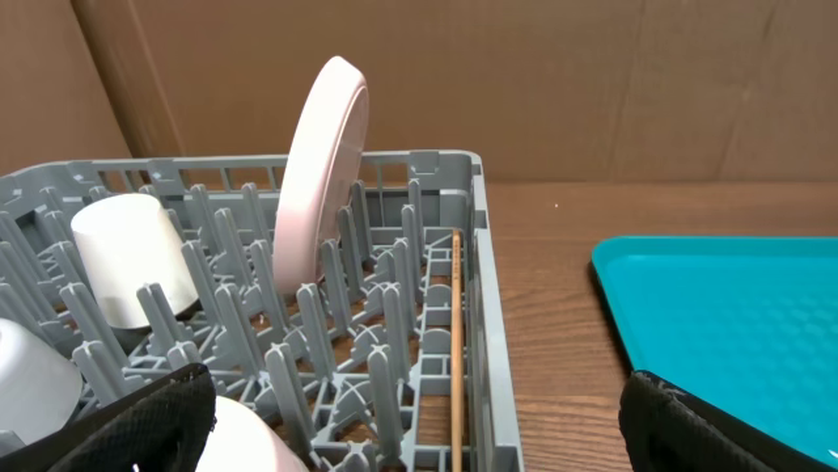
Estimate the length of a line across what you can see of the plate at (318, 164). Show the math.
Physical size ≈ 16.3 cm
Opposite edges: (291, 293), (349, 62)
Apparent size = √((349 − 291)² + (293 − 62)²) = 238 px
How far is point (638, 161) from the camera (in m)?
0.577
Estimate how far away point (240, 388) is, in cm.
29.2
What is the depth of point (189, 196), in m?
0.464
